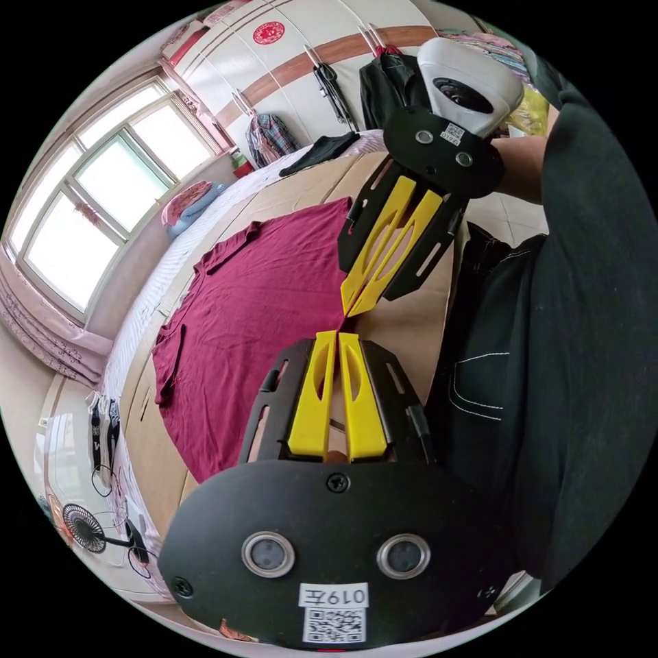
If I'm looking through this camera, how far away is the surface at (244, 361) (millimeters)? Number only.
310
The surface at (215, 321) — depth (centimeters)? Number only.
41
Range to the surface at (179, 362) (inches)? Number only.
17
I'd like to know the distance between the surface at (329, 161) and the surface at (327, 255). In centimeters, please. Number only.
66
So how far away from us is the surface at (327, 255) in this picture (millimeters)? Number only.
339
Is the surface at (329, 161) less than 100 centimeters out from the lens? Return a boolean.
True
